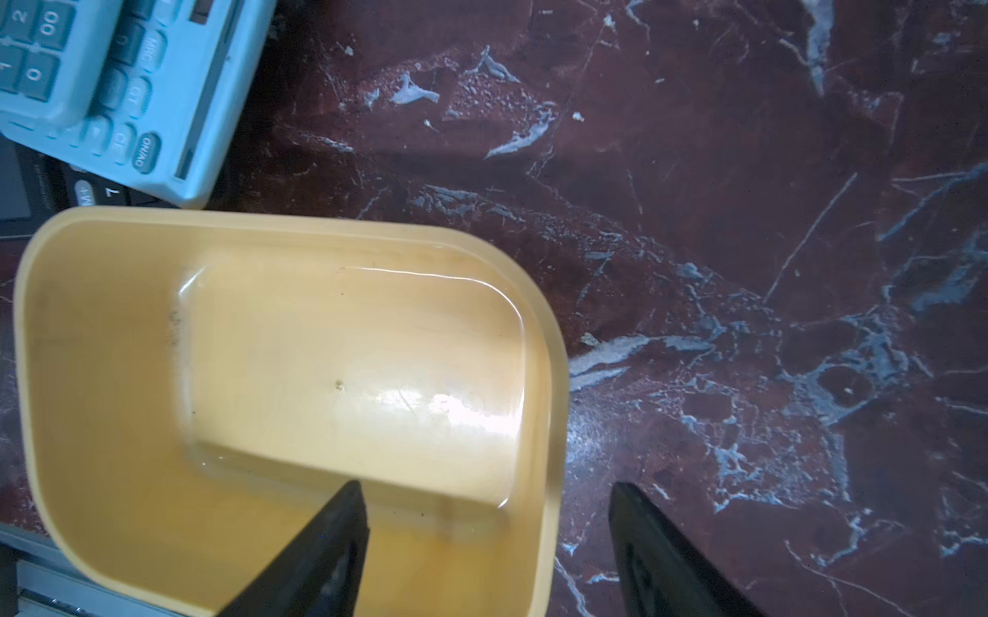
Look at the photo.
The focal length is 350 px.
Relative to the gripper, where exactly is the small teal calculator located at <125, 78>: left/right, above/below, ahead/behind? left: 177 millimeters, up: 104 millimeters, forward: 132 millimeters
